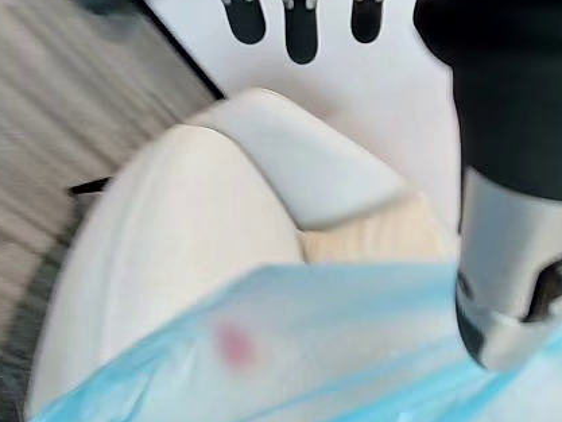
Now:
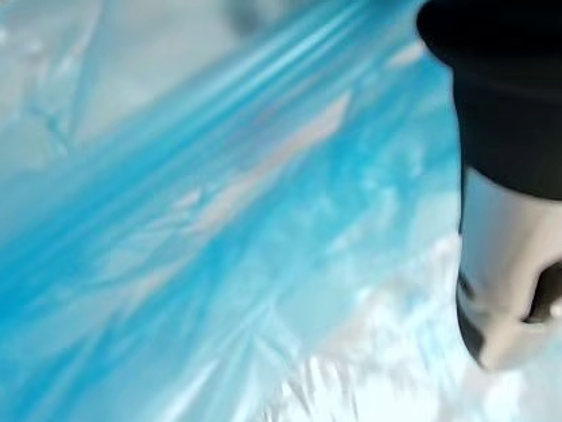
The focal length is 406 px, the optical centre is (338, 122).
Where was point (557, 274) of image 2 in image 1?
on the gripper
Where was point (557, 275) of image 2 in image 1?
on the gripper
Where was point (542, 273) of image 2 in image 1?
on the gripper
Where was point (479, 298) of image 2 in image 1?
on the gripper
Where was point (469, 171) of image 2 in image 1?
on the gripper
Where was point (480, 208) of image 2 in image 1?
on the gripper
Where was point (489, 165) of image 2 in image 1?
on the gripper
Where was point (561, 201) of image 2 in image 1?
on the gripper
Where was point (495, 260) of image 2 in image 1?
on the gripper
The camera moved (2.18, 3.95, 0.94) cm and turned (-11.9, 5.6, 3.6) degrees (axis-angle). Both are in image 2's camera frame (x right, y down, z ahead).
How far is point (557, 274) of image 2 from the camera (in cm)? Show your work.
Match in image 1: it moves with the camera, so can't triangulate
Estimated depth ≈ 10.1 cm
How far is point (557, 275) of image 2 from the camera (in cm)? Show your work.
Match in image 1: it moves with the camera, so can't triangulate
Estimated depth ≈ 10.1 cm
